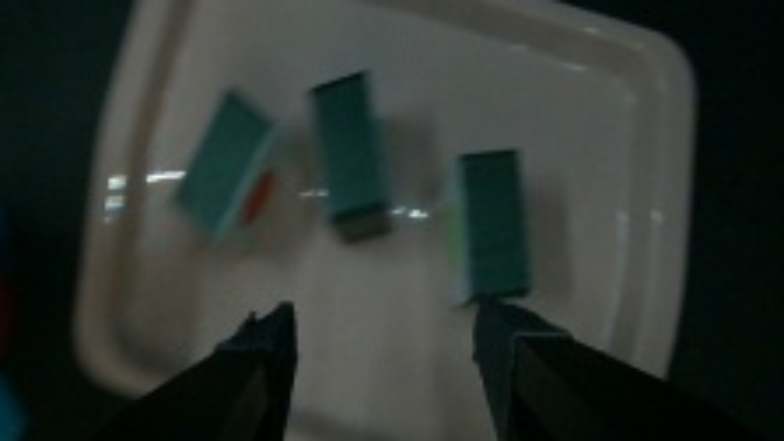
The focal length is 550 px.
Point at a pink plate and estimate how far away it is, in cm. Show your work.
Pixel: (572, 110)
Endpoints: (98, 137), (678, 311)
Apparent size = √((678 - 98)² + (311 - 137)²) = 606 px
True size ≈ 26.5 cm
Depth = focal length · true size / apparent size = 550 · 26.5 / 606 = 24.1 cm
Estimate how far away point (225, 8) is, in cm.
26.7
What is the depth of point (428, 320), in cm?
24.0
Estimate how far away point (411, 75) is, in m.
0.252
